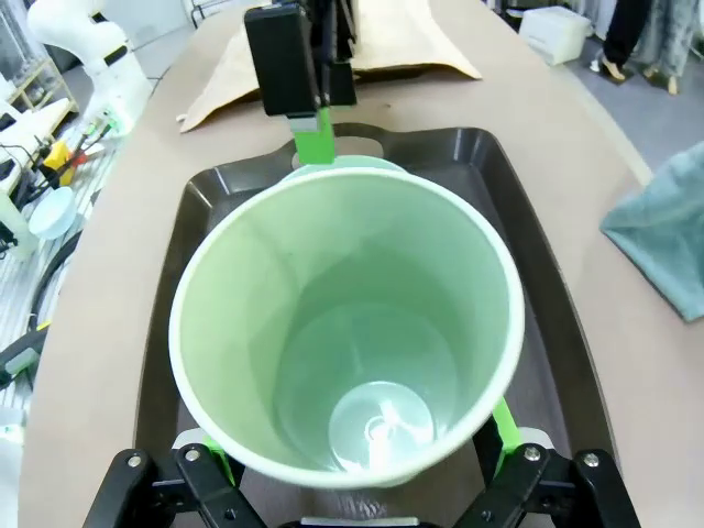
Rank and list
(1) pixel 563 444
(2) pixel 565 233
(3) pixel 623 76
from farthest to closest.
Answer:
(3) pixel 623 76 > (2) pixel 565 233 > (1) pixel 563 444

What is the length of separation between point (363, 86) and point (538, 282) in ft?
1.059

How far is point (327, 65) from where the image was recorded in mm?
194

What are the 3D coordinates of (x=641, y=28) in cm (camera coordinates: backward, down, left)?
(-153.8, -140.7, -163.3)

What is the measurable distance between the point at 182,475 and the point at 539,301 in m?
0.233

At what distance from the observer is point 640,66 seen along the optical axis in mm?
1962

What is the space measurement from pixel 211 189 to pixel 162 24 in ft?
14.073

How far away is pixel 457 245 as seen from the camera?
11.5cm

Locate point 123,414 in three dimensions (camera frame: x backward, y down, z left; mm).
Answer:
(-251, 106, 175)

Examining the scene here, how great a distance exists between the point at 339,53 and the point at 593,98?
220.5 cm

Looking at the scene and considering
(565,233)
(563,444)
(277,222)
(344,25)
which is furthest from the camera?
(565,233)

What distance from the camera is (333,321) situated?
0.160 metres

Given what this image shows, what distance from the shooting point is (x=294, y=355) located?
153 mm

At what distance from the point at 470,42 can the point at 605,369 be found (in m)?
0.476

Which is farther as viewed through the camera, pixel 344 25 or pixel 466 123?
pixel 466 123

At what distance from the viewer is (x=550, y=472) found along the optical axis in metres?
0.085

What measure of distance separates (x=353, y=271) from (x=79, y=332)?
30.0cm

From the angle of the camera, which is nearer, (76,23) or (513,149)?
(513,149)

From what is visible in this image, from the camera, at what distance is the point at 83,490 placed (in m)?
0.217

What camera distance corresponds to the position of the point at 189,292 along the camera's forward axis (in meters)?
0.101

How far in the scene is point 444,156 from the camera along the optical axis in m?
0.345

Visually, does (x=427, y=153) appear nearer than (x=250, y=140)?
Yes

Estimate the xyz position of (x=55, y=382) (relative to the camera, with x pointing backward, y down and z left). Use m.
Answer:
(-0.273, 0.097, 0.267)
